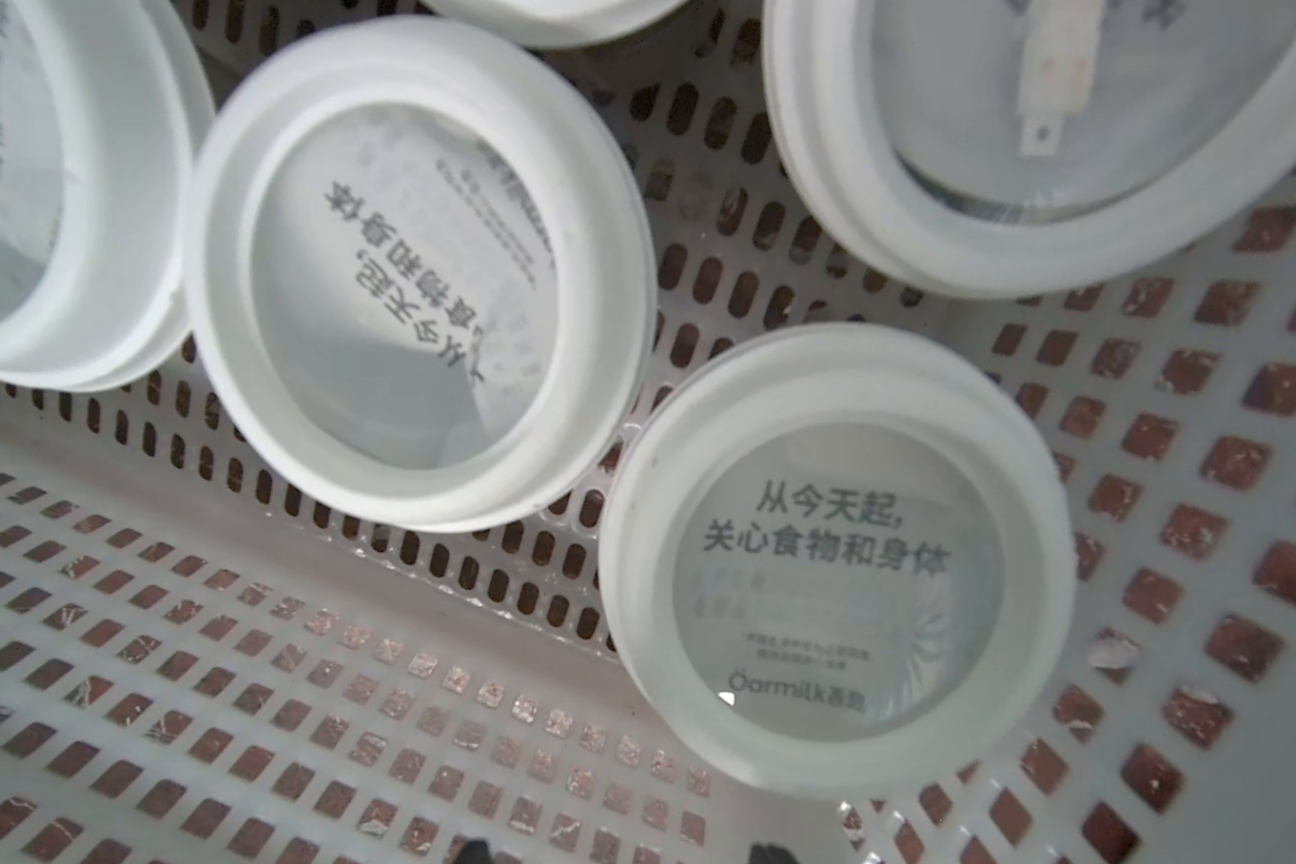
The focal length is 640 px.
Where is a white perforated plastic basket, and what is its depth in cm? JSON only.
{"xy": [129, 716], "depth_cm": 14.7}
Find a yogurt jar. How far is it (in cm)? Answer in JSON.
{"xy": [839, 581], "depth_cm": 10.6}
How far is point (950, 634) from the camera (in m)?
0.102
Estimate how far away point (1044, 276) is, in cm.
8.9
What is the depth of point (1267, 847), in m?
0.077
